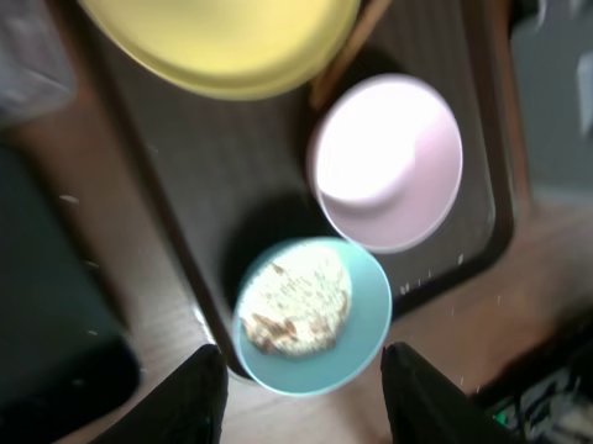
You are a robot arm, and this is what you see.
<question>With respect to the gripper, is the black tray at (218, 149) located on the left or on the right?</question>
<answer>Left.</answer>
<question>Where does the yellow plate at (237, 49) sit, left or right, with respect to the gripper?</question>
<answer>Left.</answer>
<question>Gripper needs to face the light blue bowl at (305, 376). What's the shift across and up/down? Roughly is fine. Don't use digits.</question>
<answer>One centimetre to the right and eighteen centimetres down.</answer>
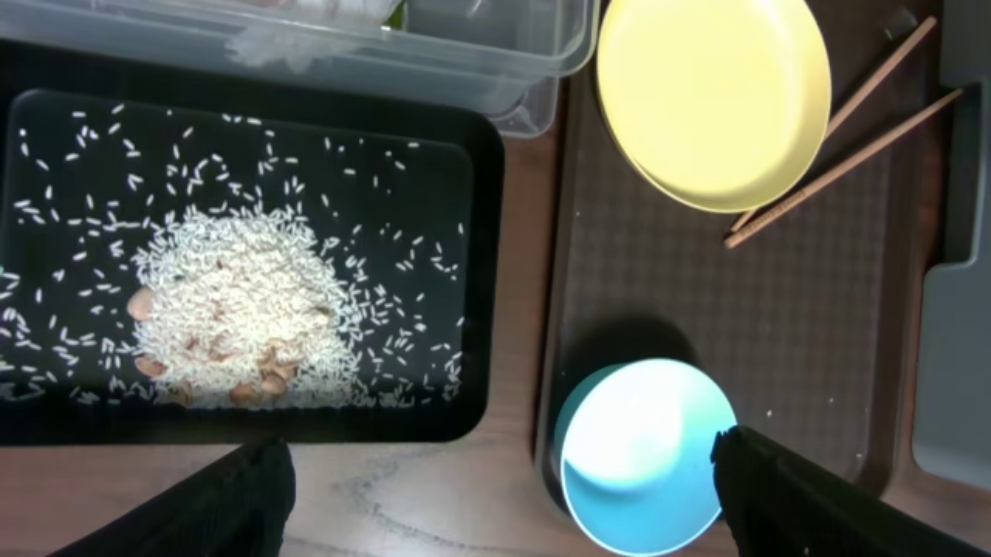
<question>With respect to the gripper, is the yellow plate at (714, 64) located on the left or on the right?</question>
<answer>Right.</answer>
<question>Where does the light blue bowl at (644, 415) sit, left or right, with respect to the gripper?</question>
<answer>Right.</answer>
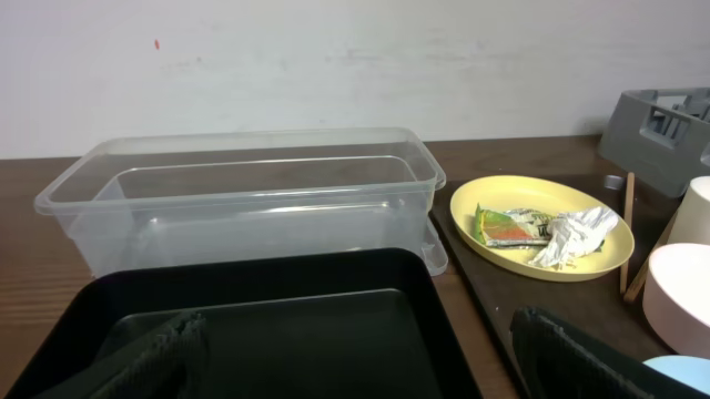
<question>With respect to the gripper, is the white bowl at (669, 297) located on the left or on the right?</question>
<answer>Right.</answer>
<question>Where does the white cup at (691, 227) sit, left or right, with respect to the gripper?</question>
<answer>Right.</answer>
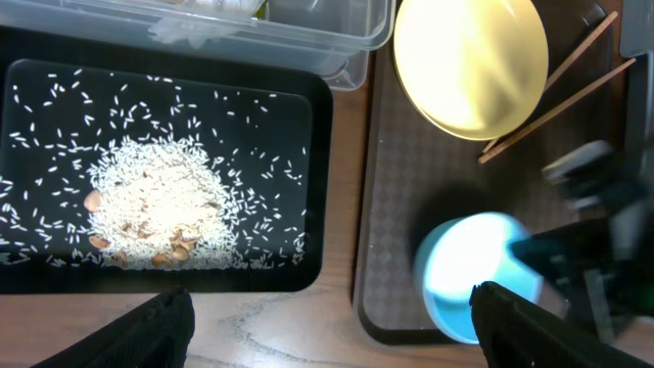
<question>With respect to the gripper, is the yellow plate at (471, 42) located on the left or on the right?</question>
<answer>Right.</answer>
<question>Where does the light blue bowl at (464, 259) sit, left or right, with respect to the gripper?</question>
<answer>Right.</answer>
